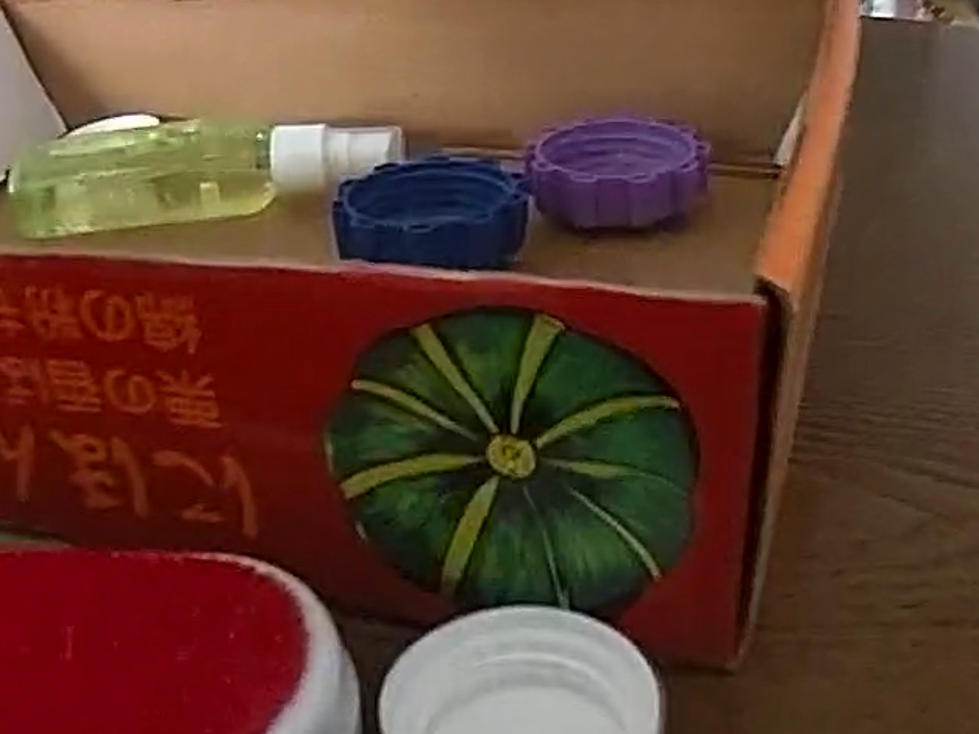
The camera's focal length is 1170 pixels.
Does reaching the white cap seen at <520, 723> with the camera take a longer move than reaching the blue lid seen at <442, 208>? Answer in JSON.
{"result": "no"}

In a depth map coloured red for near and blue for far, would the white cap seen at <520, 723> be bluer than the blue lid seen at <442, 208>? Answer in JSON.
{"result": "no"}

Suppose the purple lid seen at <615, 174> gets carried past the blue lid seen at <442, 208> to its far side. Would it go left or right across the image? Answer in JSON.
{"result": "left"}

